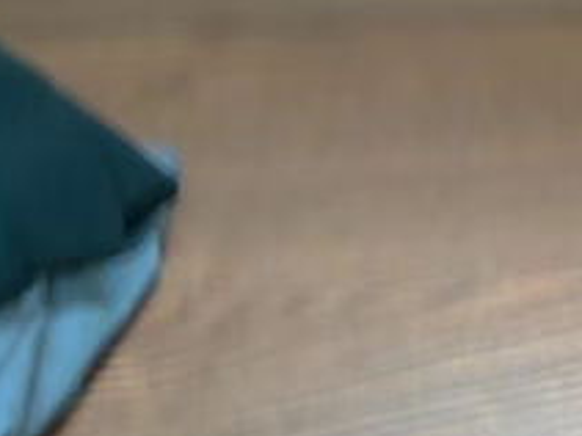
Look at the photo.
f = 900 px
Please give distance of the surface at (48, 393) from the surface at (329, 241). A rough figure will do.
Answer:
They're about 7 in apart.
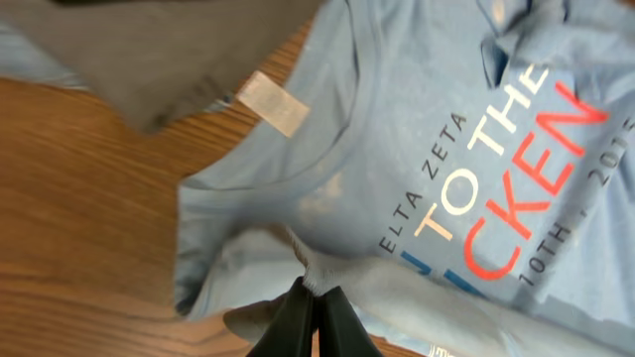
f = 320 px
Please give distance of the surface at (161, 306) from the surface at (123, 110). A rough figure will do.
Answer:
They're about 6 in apart.
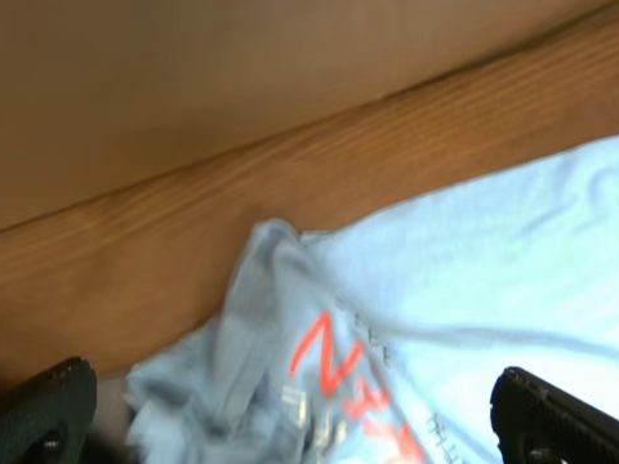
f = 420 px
Please give distance of the surface at (317, 254) from the surface at (553, 125). A rough figure will do.
Answer:
They're about 10 in apart.
